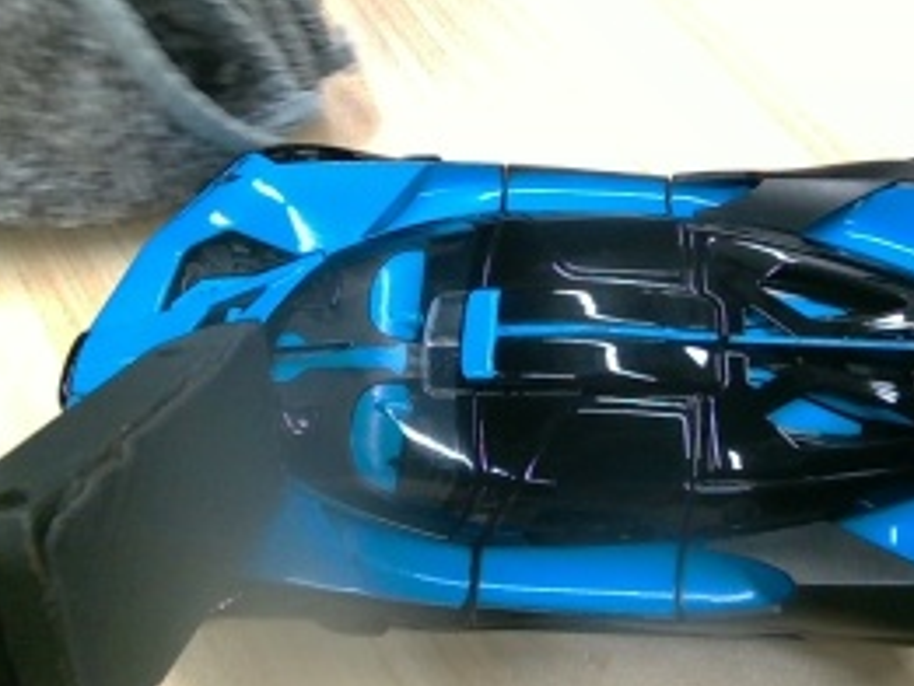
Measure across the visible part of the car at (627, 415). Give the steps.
Real size ≈ 5.8 cm
Edges: (619, 621), (638, 177)
Apparent size = √((638 - 619)² + (621 - 177)²) = 444 px
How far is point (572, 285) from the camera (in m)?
0.09
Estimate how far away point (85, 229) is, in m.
0.14
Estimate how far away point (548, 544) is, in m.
0.09
